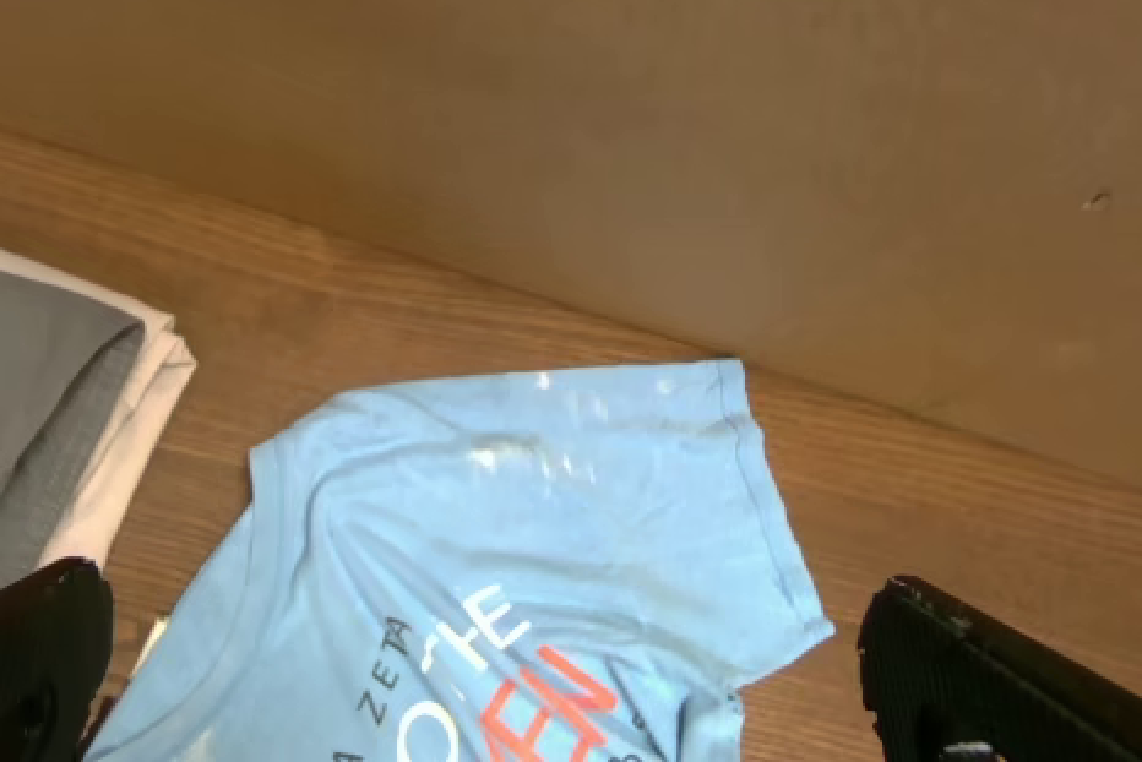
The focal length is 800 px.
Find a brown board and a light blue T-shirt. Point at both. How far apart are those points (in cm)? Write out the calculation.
Brown board: at (836, 123), depth ≈ 34.9 cm
Light blue T-shirt: at (503, 586), depth ≈ 44.8 cm
Gap in the image plane ≈ 27.7 cm
Depth gap = 44.8 − 34.9 = 9.9 cm
Total distance = √(gap in the image plane² + depth gap²) = √(27.7² + 9.9²) = 29.4 cm
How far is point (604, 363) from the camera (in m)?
0.534
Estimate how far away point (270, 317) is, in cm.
48.5
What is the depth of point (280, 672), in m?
0.397
